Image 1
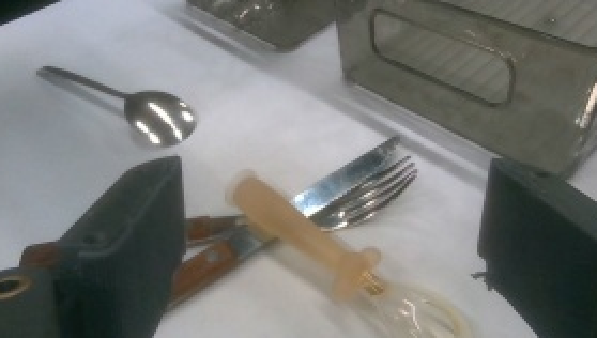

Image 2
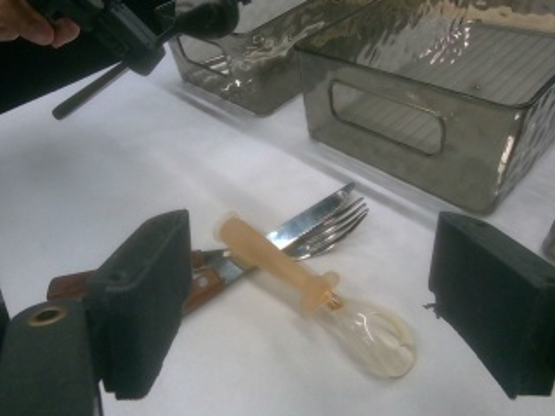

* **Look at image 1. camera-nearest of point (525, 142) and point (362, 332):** Point (362, 332)
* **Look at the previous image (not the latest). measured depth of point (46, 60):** 15.3 inches
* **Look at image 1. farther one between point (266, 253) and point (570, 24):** Point (570, 24)
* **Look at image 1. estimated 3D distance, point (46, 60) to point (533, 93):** 14.7 inches
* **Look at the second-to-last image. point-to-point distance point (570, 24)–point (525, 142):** 5.6 inches
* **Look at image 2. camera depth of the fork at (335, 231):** 9.2 inches
